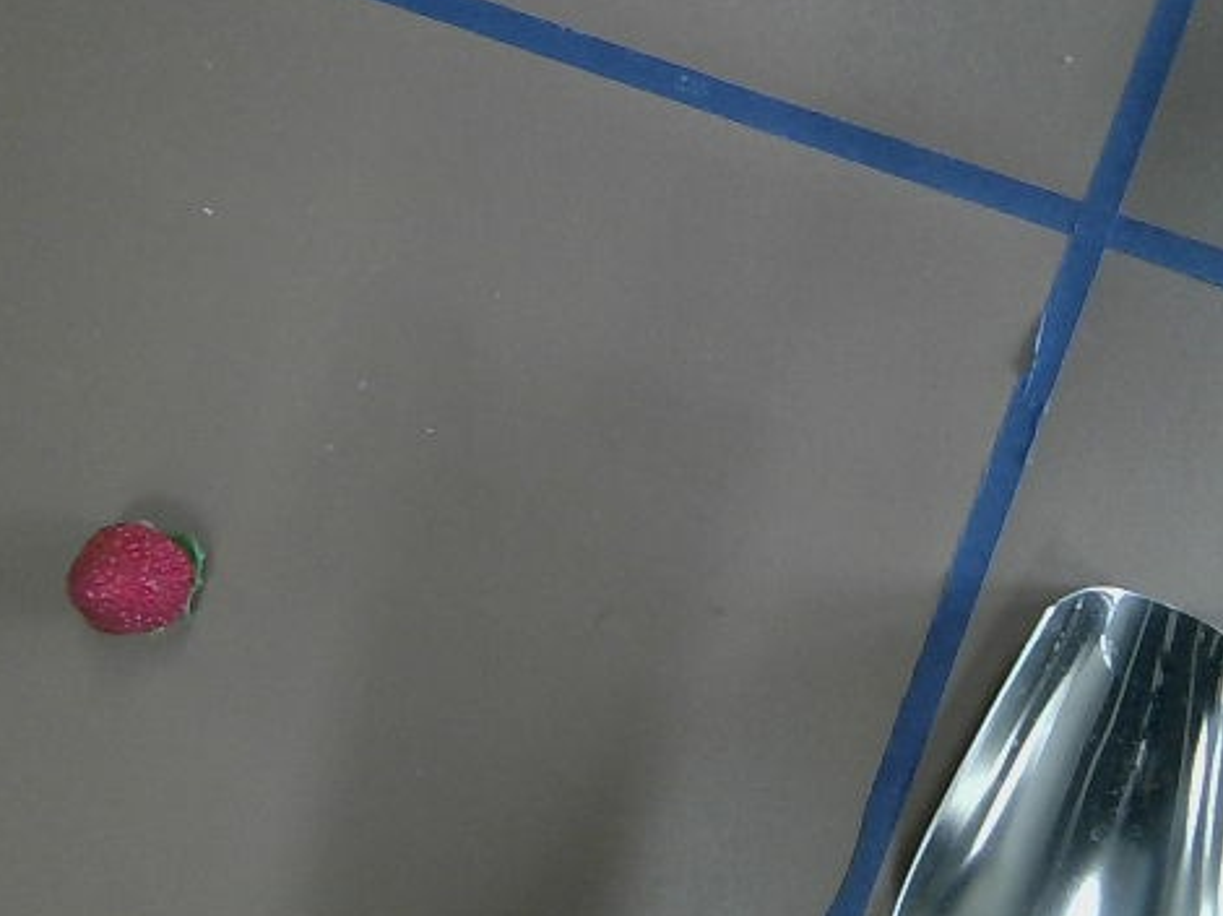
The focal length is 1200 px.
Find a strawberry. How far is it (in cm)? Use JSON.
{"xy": [134, 579], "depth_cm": 32.8}
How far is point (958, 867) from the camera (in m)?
0.32
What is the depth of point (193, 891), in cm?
34.8
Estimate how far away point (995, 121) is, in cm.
34.1
